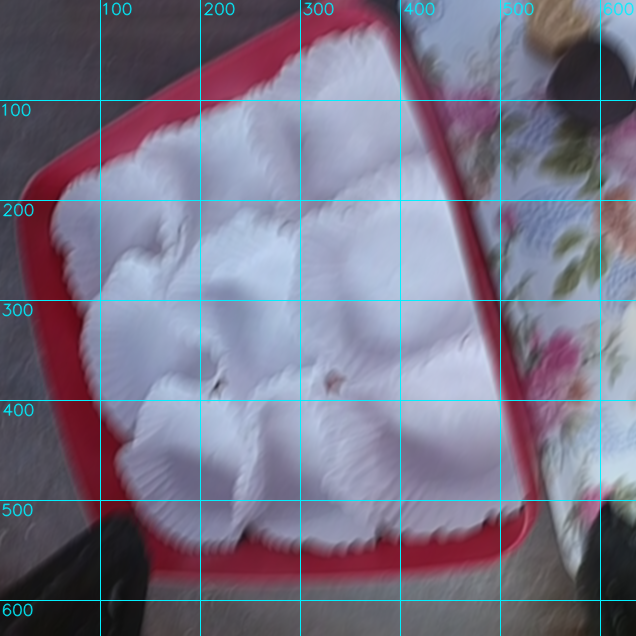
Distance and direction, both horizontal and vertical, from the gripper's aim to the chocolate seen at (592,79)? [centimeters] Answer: Right 7.9 centimetres; up 8.3 centimetres.
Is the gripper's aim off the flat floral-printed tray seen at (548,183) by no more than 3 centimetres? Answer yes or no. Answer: No.
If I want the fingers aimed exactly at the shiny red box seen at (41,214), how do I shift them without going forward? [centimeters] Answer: Left 15.3 centimetres; up 2.4 centimetres.
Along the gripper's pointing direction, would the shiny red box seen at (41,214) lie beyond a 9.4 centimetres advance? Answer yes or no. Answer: Yes.
